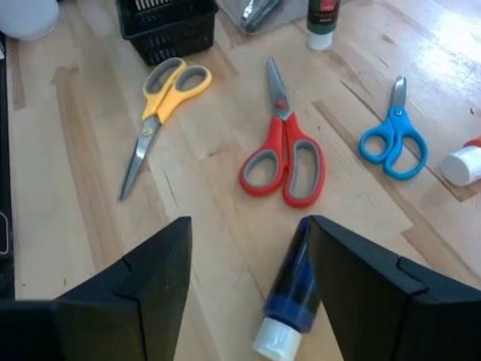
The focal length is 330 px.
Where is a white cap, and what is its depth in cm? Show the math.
Position in the image: (466, 165)
Opposite edges: (459, 150), (474, 181)
Span in pixels = sqrt((474 - 459)^2 + (181 - 150)^2) = 34 px
Real span ≈ 2.6 cm
Distance = focal length * real span / span in pixels = 330 * 2.6 / 34 = 25.2 cm
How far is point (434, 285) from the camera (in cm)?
6.2
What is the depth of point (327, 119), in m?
0.32
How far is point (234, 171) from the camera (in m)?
0.30
